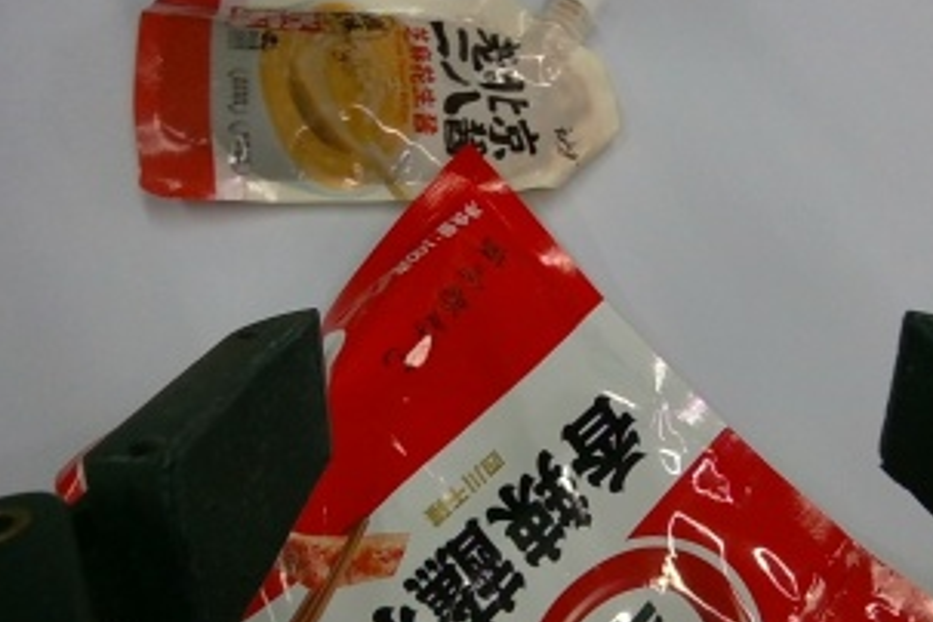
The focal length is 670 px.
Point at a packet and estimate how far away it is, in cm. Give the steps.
Position in the image: (318, 90)
Opposite edges: (135, 100), (609, 82)
Size in pixels = sqrt((609 - 135)^2 + (100 - 82)^2) = 474 px
Physical size: about 16.2 cm
Distance from the camera = focal length * physical size / size in pixels = 670 * 16.2 / 474 = 22.9 cm
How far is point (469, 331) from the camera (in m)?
0.192
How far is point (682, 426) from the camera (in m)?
0.216
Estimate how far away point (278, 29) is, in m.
0.223
